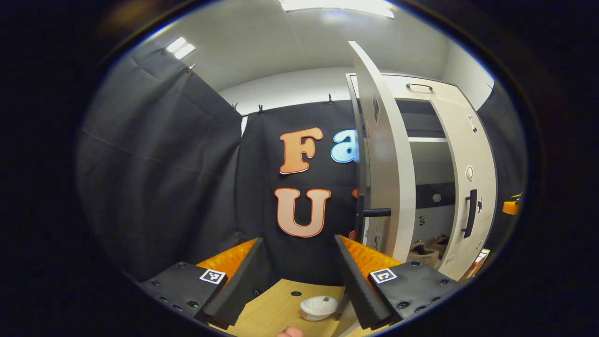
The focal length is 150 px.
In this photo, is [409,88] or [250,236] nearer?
[409,88]

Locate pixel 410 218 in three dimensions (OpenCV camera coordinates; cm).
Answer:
(9.8, 4.7, 9.9)

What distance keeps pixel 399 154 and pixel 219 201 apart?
918mm

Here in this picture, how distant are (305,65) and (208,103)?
2022 mm

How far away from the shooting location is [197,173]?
2.127ft

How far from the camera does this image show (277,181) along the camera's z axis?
39.44 inches

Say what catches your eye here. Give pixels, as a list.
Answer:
- white bowl (318, 306)
- wooden floor (281, 304)

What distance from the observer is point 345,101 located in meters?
1.038

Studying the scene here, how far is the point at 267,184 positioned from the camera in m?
1.017

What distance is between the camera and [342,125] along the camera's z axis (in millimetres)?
989

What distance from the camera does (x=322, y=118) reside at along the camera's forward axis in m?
1.055

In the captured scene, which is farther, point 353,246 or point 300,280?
point 300,280

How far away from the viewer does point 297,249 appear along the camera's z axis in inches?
33.95

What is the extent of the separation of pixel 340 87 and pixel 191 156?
6.127 ft

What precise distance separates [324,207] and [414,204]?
80.0cm

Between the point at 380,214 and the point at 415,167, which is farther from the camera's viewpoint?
the point at 415,167

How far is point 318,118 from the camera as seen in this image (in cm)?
106.3

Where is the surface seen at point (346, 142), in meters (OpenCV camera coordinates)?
(0.313, -0.219, 0.937)
